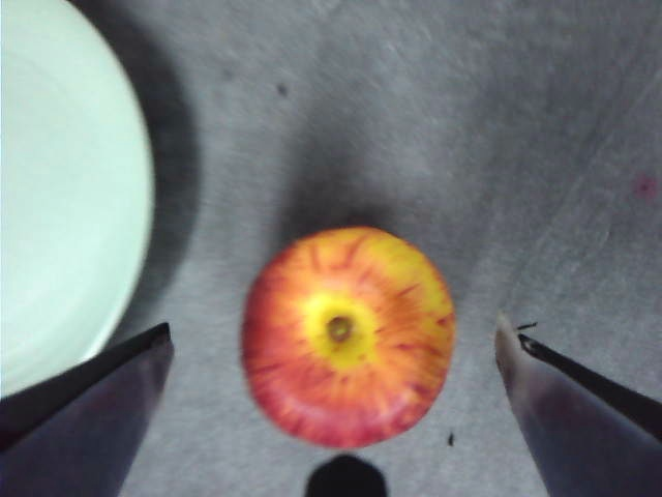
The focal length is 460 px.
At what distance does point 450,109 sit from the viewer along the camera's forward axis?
0.660 feet

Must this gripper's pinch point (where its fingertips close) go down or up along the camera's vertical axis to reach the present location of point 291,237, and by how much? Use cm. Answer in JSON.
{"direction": "up", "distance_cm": 3.0}

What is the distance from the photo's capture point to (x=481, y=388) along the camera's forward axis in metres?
0.197

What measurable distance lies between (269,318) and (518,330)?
4.46 inches

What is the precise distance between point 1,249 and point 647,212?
272mm

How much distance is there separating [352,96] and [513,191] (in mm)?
80

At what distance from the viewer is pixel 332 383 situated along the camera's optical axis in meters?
0.137

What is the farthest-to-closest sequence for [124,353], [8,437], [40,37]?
[40,37] > [124,353] > [8,437]

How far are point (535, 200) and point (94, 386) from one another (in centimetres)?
17.6

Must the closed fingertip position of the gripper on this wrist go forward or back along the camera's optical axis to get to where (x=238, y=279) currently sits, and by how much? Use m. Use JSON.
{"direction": "forward", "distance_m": 0.066}

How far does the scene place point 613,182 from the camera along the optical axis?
0.655 ft

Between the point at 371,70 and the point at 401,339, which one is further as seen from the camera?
the point at 371,70

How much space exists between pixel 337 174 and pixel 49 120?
0.122 metres

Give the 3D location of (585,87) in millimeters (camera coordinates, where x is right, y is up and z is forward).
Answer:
(106, 68, 201)

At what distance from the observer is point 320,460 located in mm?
197

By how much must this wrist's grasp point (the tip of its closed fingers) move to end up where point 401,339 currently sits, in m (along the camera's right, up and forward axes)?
(0.018, -0.001, 0.003)

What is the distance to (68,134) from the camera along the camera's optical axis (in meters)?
0.194

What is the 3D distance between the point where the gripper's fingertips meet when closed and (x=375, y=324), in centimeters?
1.2

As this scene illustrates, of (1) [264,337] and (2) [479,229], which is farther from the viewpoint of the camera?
(2) [479,229]

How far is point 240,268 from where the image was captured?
0.200m

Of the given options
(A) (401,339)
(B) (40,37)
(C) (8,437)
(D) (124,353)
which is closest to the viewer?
(C) (8,437)

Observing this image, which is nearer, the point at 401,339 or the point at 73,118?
the point at 401,339

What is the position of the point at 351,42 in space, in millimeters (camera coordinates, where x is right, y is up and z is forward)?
(5, 89, 203)

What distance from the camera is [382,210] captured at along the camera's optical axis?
0.200 m

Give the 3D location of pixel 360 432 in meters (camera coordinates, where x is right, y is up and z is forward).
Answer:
(0.006, -0.054, 0.137)

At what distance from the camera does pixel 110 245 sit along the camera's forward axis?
0.616 feet

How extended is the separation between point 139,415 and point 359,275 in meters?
0.068
